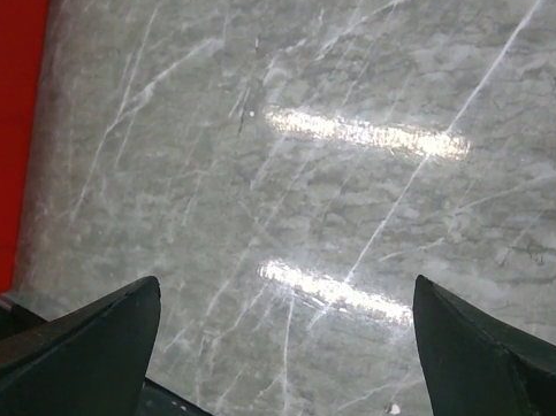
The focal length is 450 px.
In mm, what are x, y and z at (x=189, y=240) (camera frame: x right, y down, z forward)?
(-77, 29, 397)

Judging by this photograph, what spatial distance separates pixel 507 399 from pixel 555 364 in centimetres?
1.0

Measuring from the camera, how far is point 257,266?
1.177 feet

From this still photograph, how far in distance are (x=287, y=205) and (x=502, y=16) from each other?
187mm

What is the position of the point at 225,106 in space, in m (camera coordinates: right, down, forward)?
(-0.043, -0.084, 0.381)

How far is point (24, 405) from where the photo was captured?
0.08 meters

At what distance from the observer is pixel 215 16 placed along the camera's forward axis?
38.9 cm

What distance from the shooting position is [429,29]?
29.4cm

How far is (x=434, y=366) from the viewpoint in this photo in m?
0.12

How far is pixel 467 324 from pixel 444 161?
0.21 m

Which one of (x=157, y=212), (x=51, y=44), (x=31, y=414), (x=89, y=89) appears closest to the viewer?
(x=31, y=414)

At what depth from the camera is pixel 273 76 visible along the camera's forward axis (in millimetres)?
356

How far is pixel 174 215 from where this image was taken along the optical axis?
0.41 m

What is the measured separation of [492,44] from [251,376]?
11.56 inches

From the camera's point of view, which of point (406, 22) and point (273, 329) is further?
point (273, 329)

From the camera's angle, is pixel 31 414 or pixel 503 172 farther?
pixel 503 172

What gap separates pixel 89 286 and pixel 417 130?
0.36 metres

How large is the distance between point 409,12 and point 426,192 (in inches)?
4.76

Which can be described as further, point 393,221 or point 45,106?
point 45,106

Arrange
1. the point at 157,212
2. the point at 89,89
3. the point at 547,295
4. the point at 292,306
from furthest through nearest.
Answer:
the point at 89,89 → the point at 157,212 → the point at 292,306 → the point at 547,295

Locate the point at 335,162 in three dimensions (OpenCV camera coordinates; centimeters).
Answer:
(4.2, -3.2, 32.6)

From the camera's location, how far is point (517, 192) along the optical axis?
263 mm

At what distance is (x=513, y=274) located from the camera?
0.858 ft
